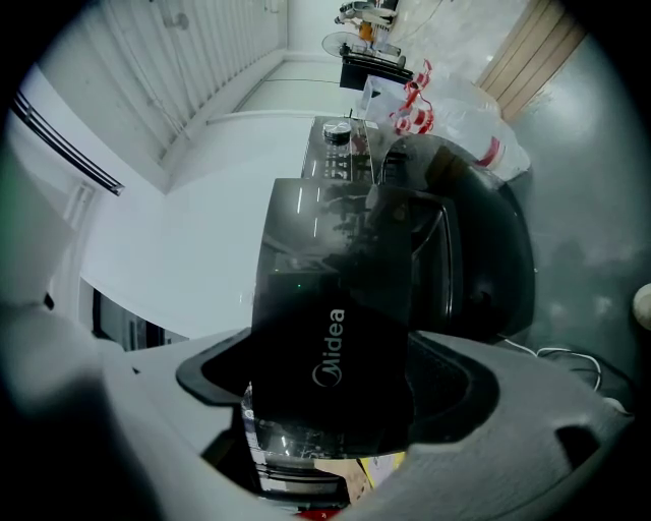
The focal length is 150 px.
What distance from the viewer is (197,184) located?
113.9 centimetres

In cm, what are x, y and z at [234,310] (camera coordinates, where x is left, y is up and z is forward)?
(64.3, -38.3, 93.9)

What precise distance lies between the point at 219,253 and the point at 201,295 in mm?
341

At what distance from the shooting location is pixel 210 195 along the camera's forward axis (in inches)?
44.09

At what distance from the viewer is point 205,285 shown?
954mm

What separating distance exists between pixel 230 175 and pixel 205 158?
0.514 metres

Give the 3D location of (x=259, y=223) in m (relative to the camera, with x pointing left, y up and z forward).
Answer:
(0.509, 0.248, 1.098)

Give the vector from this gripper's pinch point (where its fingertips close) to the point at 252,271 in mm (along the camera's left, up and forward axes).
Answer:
(515, -55, 908)

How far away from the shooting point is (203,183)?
114.5cm

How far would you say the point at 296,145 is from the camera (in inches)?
52.10

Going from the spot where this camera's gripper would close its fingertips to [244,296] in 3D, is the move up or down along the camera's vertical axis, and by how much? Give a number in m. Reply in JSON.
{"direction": "down", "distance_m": 0.230}

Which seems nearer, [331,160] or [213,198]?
[331,160]

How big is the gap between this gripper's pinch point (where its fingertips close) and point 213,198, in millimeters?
1516

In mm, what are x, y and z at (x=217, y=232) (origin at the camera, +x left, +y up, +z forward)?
(864, 184, 1051)

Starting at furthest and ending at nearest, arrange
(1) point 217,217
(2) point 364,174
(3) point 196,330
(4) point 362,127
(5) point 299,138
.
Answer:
(5) point 299,138
(1) point 217,217
(3) point 196,330
(4) point 362,127
(2) point 364,174

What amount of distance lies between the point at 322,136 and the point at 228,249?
3.447ft

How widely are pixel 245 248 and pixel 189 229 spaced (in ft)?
1.946

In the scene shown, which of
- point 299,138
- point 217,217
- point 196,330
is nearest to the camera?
point 196,330

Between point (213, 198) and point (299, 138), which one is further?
point (299, 138)

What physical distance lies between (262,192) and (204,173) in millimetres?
744

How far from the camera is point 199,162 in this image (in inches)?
47.53

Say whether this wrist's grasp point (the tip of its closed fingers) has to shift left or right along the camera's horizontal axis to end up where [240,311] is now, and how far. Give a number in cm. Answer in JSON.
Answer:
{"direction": "left", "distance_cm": 58.8}

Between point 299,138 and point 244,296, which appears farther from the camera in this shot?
point 299,138

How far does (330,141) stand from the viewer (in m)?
0.304

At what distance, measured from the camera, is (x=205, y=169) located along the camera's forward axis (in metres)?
1.188

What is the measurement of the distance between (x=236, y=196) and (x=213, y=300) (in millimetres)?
847

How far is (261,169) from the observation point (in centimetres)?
121.9
